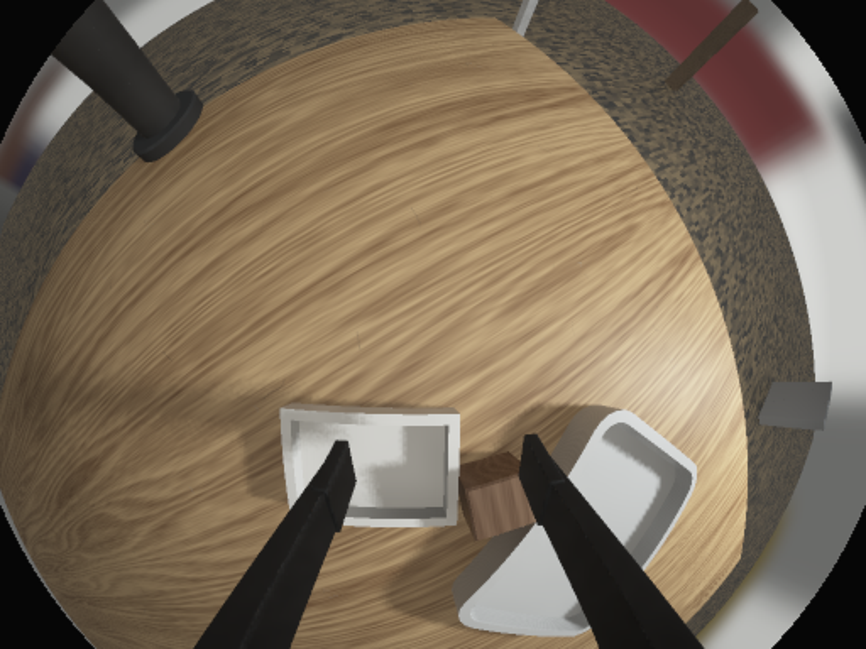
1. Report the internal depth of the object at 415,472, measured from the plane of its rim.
About 1.4 cm
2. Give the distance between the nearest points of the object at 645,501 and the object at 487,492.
About 0.6 cm
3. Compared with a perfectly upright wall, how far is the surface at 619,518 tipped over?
About 90 degrees
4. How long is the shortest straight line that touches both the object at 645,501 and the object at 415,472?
About 4.1 cm
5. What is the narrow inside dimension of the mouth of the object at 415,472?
About 5.9 cm
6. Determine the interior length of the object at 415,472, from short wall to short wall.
About 8.8 cm
